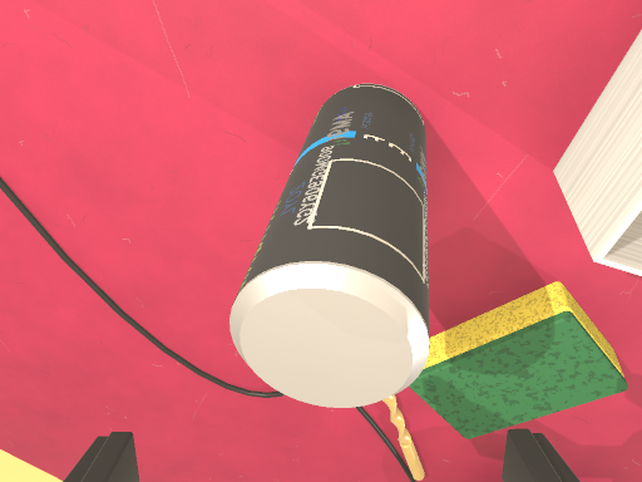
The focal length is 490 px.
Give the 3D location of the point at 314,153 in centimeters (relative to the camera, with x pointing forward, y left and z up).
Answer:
(16.9, 0.2, 3.0)

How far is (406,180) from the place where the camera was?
0.523 feet

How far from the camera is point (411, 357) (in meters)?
0.122

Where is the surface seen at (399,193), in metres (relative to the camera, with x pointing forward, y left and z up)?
(0.149, -0.024, 0.014)

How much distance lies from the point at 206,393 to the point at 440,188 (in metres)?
0.246

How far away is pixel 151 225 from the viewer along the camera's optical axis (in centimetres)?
28.8

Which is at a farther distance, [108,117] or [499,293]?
[499,293]

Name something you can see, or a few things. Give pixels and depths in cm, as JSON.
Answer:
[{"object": "can", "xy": [344, 259], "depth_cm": 11.6}, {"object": "sponge", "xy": [518, 364], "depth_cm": 26.5}]

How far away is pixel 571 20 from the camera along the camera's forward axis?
0.191m

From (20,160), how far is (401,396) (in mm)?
279

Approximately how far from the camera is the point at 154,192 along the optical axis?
0.898ft

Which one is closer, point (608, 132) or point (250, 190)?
point (608, 132)

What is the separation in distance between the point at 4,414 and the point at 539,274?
470 mm

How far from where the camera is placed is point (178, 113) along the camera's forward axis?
24.3 cm

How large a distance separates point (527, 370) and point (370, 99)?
0.171 meters

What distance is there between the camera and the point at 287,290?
11.6 cm

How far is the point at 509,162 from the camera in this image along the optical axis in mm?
229

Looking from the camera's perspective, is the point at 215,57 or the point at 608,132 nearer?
the point at 608,132
